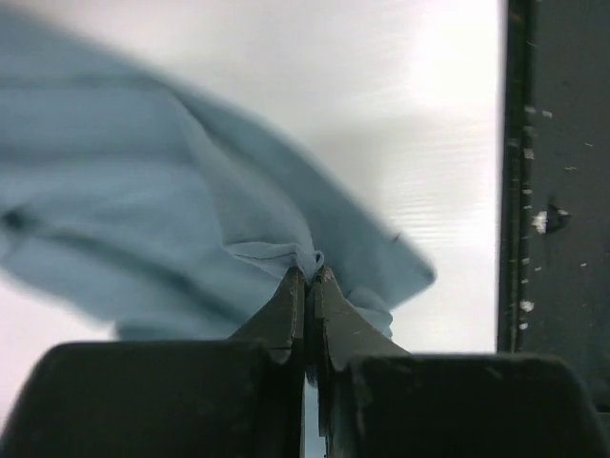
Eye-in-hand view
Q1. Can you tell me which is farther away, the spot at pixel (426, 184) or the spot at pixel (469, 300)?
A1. The spot at pixel (469, 300).

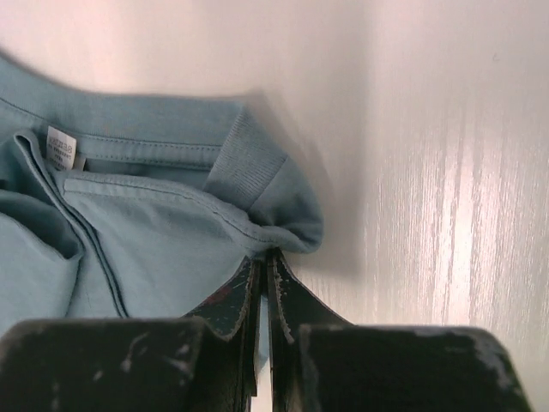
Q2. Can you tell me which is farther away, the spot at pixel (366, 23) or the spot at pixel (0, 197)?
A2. The spot at pixel (0, 197).

